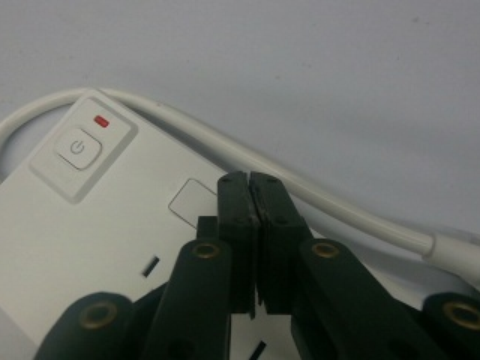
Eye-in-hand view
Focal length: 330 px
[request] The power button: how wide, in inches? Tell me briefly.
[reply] 0.5 in, roughly.
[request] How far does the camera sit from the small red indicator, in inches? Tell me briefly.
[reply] The small red indicator sits about 5.1 in away.
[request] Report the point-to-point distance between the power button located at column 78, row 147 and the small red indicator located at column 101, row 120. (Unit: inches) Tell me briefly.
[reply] Looks like 0.5 in.
